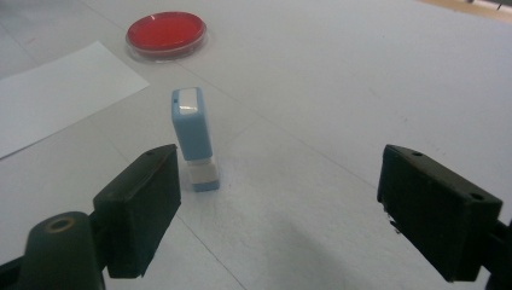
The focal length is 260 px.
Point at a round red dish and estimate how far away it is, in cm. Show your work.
Location: (167, 34)
Opposite edges: (127, 39), (205, 31)
Size in the image = √((205 - 127)² + (39 - 31)²) = 78 px
Actual size ≈ 7.6 cm
Depth = focal length · actual size / size in the image = 260 · 7.6 / 78 = 25.3 cm
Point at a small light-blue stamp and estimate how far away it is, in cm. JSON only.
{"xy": [195, 138], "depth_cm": 12.3}
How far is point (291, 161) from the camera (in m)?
0.172
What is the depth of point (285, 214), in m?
0.148
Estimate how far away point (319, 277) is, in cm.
12.7
